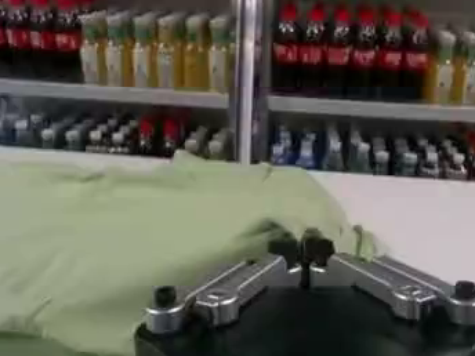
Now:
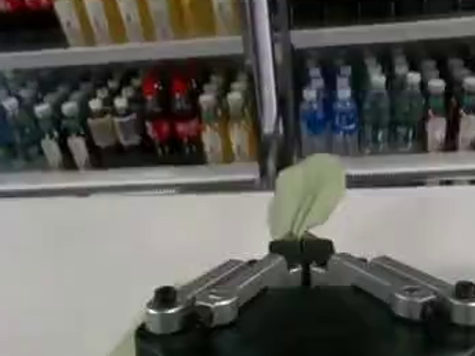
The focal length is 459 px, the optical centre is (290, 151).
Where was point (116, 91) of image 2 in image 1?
[114, 128]
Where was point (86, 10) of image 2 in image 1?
[105, 56]
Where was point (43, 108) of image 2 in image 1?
[48, 132]
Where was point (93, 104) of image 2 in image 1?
[93, 134]
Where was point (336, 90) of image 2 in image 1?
[300, 150]
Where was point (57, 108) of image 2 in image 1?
[60, 134]
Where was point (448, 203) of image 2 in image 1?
[346, 181]
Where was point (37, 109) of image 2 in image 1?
[43, 133]
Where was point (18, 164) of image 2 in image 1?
hidden
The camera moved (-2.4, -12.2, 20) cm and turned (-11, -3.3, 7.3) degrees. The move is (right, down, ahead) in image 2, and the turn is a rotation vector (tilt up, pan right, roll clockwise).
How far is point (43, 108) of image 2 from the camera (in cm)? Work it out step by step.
Same point in image 1: (48, 132)
Lens distortion: small
With the camera's turn undone = (48, 132) rotated by (11, 3.3, -7.3) degrees = (70, 73)
Disparity in y = 73 − 108 = -35 px
Pixels from centre = 73 − 151 = -78 px
Depth = (focal length × move down − pixels from centre × move ahead) ÷ disparity = (459 × (-12.2) − (-78) × 20) ÷ (-35) = (-5599.8 − (-1560)) ÷ (-35) = -4039.8 ÷ (-35) = 115.4 cm
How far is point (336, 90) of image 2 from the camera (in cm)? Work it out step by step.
Same point in image 1: (300, 150)
Lens distortion: small
With the camera's turn undone = (300, 150) rotated by (11, 3.3, -7.3) degrees = (321, 58)
Disparity in y = 58 − 90 = -32 px
Pixels from centre = 58 − 151 = -93 px
Depth = (focal length × move down − pixels from centre × move ahead) ÷ disparity = (459 × (-12.2) − (-93) × 20) ÷ (-32) = (-5599.8 − (-1860)) ÷ (-32) = -3739.8 ÷ (-32) = 116.9 cm
